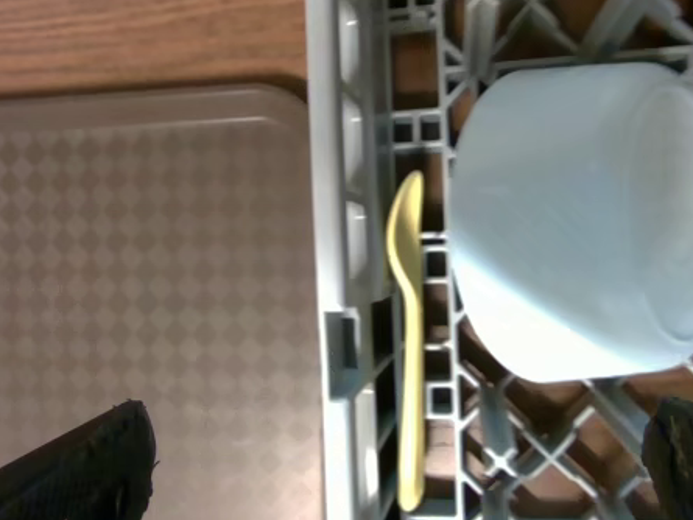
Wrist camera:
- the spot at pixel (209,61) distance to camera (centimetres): 29
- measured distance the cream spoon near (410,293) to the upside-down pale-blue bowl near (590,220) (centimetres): 10
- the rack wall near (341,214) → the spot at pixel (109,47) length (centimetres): 22
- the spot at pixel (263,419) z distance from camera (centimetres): 28
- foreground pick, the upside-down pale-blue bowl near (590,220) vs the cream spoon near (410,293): upside-down pale-blue bowl
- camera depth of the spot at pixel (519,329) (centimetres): 15
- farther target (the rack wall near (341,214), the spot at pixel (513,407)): spot at pixel (513,407)
